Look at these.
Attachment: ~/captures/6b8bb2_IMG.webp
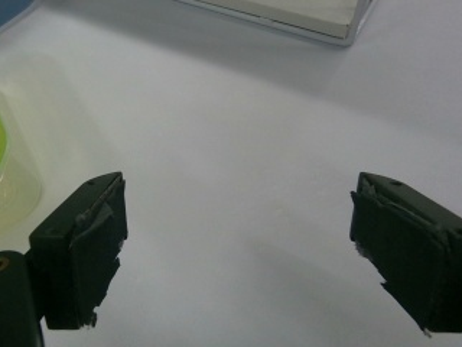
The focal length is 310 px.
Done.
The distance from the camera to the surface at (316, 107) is 7.4 in.
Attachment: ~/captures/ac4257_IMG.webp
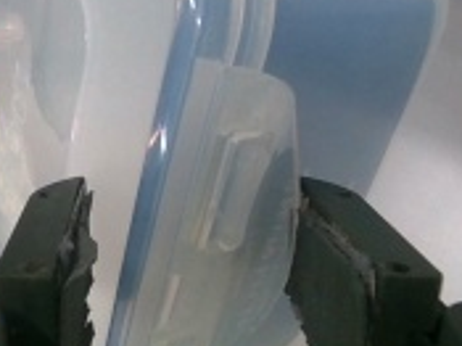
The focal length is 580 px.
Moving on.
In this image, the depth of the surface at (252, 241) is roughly 3.8 in.
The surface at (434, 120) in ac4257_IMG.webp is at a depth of 6.5 in.
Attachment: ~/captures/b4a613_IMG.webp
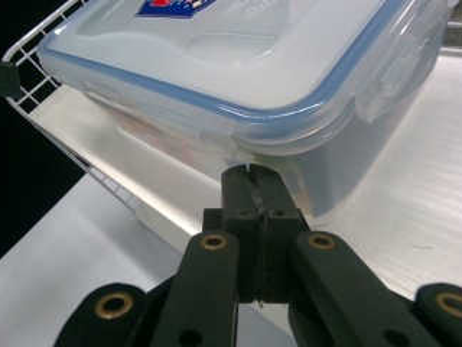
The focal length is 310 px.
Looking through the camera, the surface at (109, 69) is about 4.9 in away.
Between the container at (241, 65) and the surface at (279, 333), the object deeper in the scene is the surface at (279, 333).
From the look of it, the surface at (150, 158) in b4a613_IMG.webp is 7.6 in from the camera.
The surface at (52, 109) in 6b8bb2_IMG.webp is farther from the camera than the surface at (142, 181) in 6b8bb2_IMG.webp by 1.2 in.
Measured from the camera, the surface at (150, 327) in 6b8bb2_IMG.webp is 5.6 in away.
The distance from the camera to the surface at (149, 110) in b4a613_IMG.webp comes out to 4.2 in.
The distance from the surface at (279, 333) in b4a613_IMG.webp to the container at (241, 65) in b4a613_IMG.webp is 10.7 in.
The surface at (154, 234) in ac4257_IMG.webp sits 3.4 in from the camera.
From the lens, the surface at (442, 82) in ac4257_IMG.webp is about 6.6 in away.
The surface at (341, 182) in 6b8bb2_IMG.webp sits 6.5 in from the camera.
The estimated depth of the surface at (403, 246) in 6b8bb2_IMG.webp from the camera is 3.0 in.
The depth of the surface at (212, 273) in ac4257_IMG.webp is 3.7 in.
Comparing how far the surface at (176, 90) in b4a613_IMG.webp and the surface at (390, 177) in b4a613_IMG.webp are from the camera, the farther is the surface at (390, 177) in b4a613_IMG.webp.
